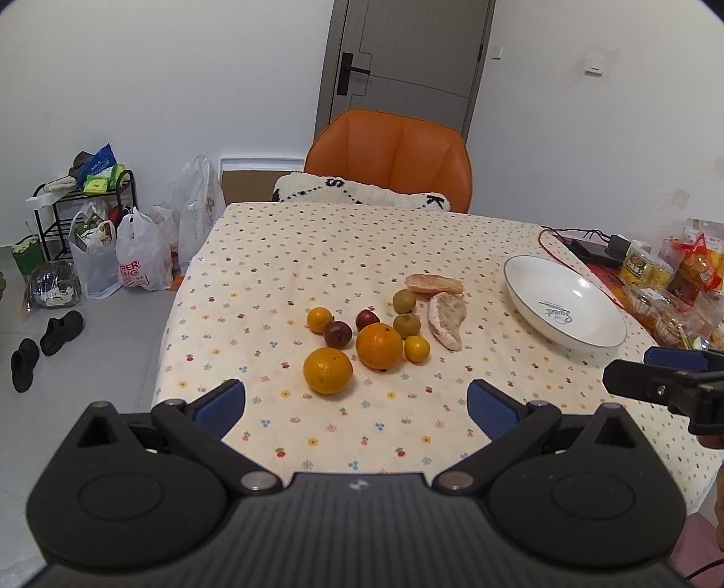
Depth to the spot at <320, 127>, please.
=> Approximately 5.2 feet.
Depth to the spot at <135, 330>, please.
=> Approximately 4.0 feet.
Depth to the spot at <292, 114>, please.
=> Approximately 4.9 feet.
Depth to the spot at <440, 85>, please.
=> Approximately 5.1 feet.
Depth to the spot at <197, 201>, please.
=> Approximately 4.6 feet.
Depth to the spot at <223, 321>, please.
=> Approximately 1.0 feet.
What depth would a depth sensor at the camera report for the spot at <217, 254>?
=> Approximately 1.4 feet.
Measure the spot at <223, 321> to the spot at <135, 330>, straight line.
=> Approximately 4.1 feet.
